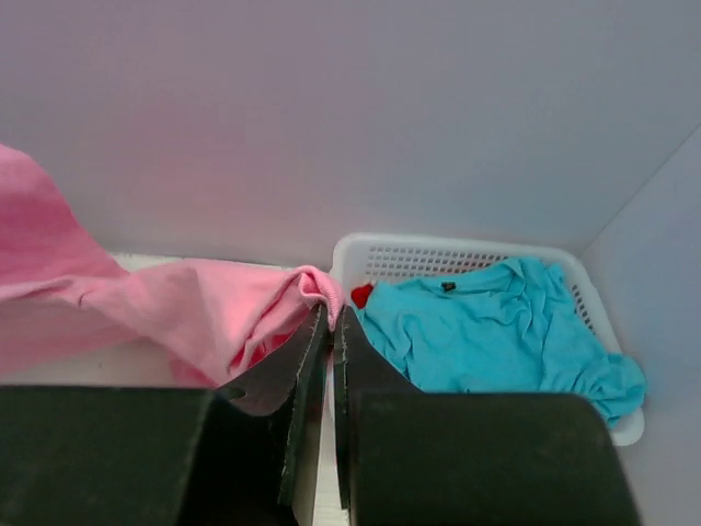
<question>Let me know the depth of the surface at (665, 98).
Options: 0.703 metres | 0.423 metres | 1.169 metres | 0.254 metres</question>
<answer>0.423 metres</answer>
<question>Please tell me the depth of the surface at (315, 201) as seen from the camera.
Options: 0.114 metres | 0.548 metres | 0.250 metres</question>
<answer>0.548 metres</answer>
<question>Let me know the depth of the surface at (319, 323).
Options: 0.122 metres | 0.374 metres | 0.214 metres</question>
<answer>0.122 metres</answer>
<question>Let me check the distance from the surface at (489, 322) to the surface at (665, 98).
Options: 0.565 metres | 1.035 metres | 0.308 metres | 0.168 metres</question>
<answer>0.308 metres</answer>
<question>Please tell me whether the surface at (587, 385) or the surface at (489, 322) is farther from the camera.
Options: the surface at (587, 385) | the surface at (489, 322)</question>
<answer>the surface at (489, 322)</answer>
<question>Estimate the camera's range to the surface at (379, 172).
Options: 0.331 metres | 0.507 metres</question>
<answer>0.507 metres</answer>
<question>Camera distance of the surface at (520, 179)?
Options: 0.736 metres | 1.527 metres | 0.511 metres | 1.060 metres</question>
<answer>0.511 metres</answer>
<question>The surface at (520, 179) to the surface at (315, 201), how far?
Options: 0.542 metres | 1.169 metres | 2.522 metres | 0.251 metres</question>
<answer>0.251 metres</answer>
